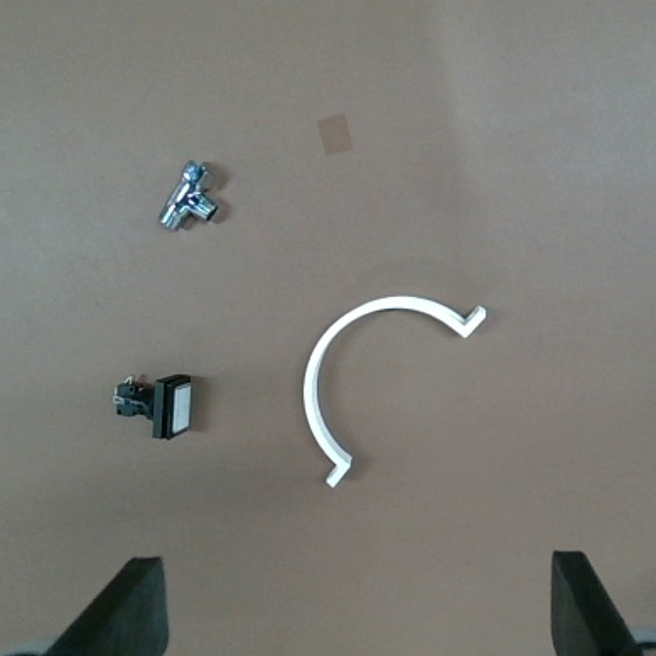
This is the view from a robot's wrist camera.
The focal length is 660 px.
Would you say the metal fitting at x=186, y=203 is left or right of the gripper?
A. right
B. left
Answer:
B
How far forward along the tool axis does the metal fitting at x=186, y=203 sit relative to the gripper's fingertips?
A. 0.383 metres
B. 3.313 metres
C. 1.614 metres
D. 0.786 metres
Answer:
A
